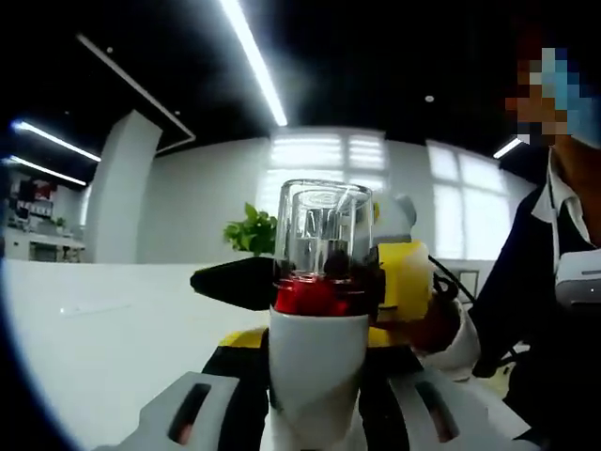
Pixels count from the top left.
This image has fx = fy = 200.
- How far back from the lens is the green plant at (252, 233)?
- 0.94 m
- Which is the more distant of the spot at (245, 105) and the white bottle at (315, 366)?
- The spot at (245, 105)
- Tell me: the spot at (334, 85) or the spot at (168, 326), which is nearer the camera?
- The spot at (168, 326)
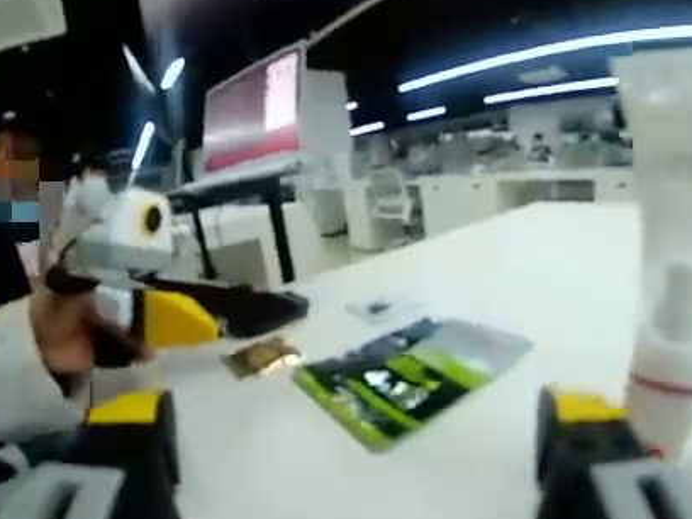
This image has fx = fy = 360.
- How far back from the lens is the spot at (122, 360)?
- 0.24 m
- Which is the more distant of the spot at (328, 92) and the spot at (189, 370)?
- The spot at (328, 92)
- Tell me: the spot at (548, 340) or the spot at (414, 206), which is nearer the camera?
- The spot at (548, 340)
